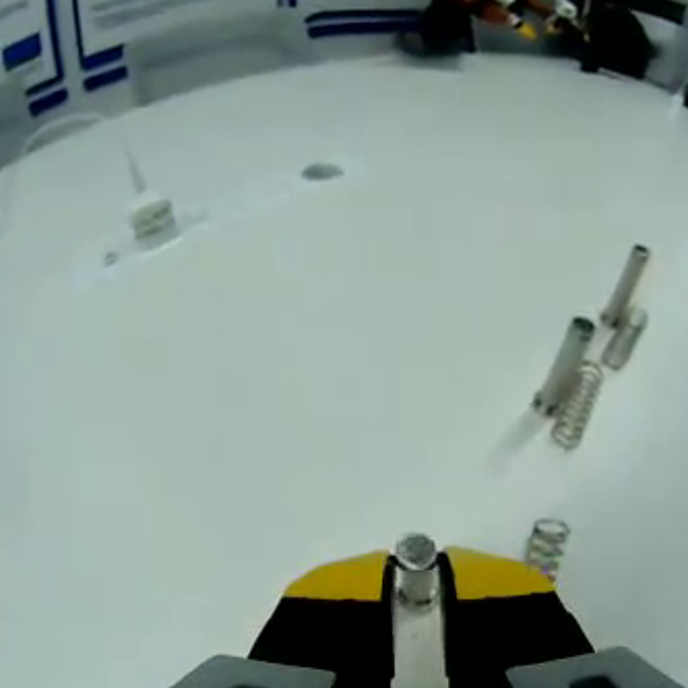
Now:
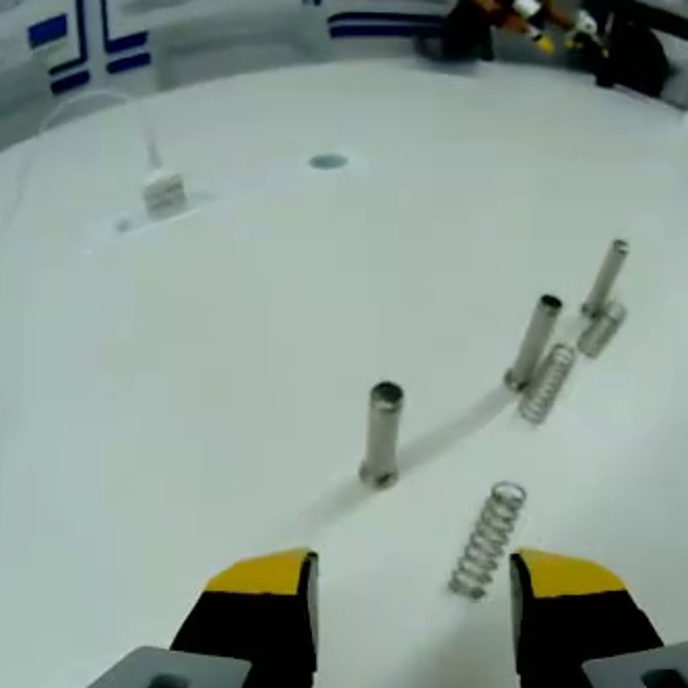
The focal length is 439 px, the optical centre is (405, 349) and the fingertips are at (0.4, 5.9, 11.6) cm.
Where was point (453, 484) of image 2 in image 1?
[491, 521]
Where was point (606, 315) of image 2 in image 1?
[628, 323]
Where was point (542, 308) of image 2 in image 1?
[573, 332]
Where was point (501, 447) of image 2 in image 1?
[536, 477]
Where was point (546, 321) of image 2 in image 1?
[579, 345]
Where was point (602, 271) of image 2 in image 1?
[622, 279]
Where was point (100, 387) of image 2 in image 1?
[103, 440]
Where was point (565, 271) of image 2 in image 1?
[579, 278]
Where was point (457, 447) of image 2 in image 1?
[492, 480]
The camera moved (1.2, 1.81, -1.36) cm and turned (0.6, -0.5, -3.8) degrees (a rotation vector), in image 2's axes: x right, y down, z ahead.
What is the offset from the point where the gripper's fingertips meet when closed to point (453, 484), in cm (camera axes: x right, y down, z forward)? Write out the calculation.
In image 1: (491, 521)
Lens distortion: too large to triangulate
Depth ≈ 18.7 cm
Right of the camera ≈ 2.1 cm
Down from the camera ≈ 6.0 cm
From the fingertips = (right, down, depth) − fingertips = (2.1, 6.0, 18.7) − (0.4, 5.9, 11.6) = (1.7, 0.1, 7.1) cm
If I closed now, would that point be between the fingertips? no
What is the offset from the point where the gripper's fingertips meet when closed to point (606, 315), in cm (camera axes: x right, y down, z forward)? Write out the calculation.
In image 1: (628, 323)
Lens distortion: too large to triangulate
Depth ≈ 27.1 cm
Right of the camera ≈ 13.4 cm
Down from the camera ≈ -2.3 cm
From the fingertips = (right, down, depth) − fingertips = (13.4, -2.3, 27.1) − (0.4, 5.9, 11.6) = (13.0, -8.2, 15.5) cm
If I closed now, would that point be between the fingertips? no
